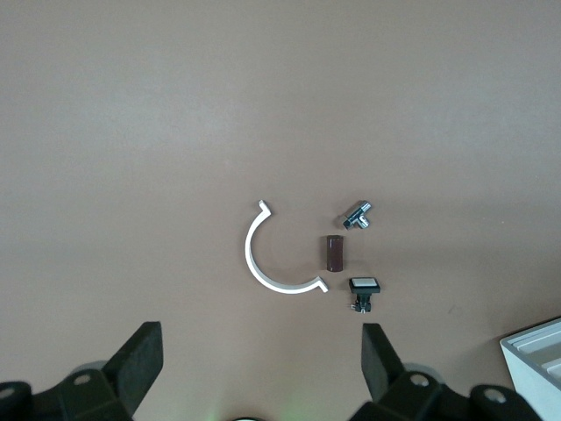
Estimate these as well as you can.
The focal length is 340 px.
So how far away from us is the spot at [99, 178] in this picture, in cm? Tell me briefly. The spot at [99, 178] is at a depth of 60.1 centimetres.
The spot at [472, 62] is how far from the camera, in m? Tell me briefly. From the lens, the spot at [472, 62] is about 0.564 metres away.
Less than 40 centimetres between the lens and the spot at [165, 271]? No
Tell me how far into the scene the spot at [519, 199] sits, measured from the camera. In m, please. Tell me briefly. The distance from the camera to the spot at [519, 199] is 0.602 metres.
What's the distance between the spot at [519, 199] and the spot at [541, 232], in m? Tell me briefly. From the spot at [519, 199] to the spot at [541, 232] it is 0.077 metres.
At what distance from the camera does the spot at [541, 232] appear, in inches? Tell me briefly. Along the camera's viewing axis, the spot at [541, 232] is 24.1 inches out.
